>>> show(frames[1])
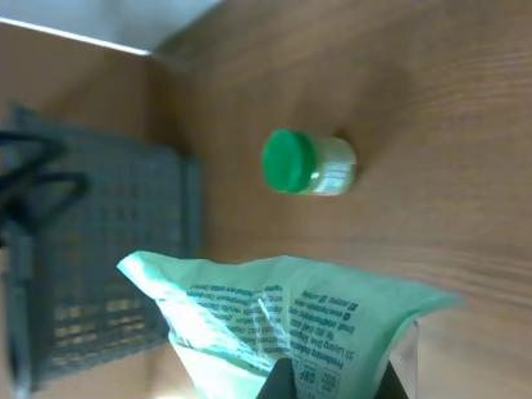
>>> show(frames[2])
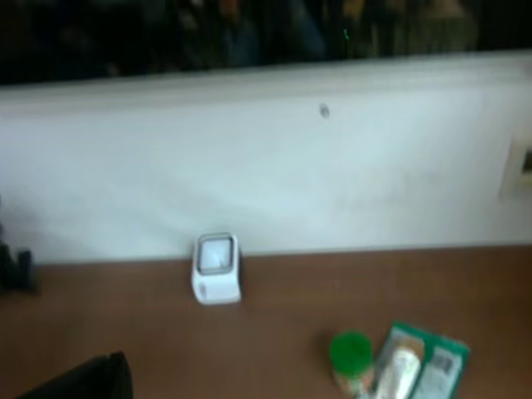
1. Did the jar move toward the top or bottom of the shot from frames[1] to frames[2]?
bottom
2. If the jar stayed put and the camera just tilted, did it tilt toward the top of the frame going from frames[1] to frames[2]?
yes
